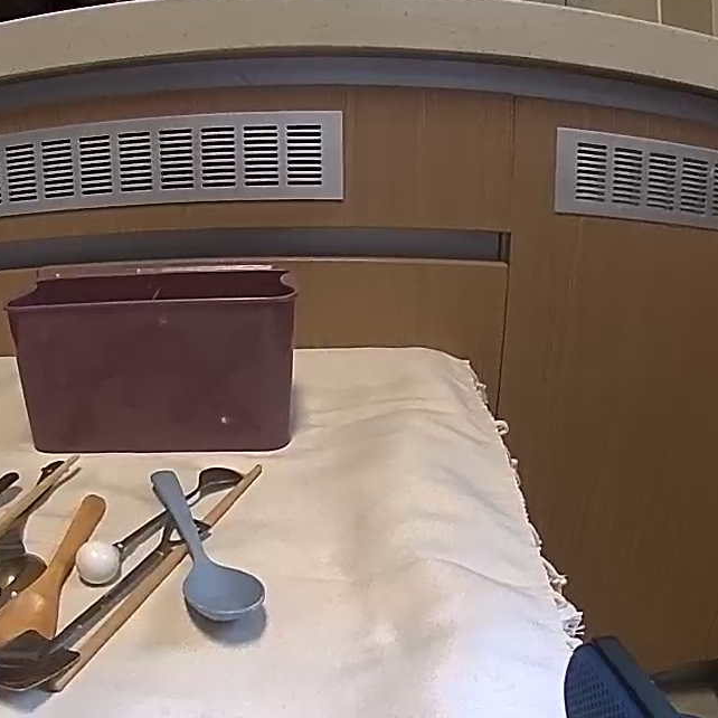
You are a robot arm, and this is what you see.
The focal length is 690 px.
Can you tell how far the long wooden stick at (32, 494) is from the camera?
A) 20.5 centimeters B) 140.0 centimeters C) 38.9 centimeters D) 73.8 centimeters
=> C) 38.9 centimeters
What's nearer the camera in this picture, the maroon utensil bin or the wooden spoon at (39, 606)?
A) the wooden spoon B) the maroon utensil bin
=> A) the wooden spoon
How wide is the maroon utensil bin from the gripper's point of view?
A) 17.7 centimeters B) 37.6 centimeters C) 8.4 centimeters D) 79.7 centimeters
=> A) 17.7 centimeters
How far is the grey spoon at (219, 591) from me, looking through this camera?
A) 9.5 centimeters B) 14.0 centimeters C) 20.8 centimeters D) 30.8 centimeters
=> D) 30.8 centimeters
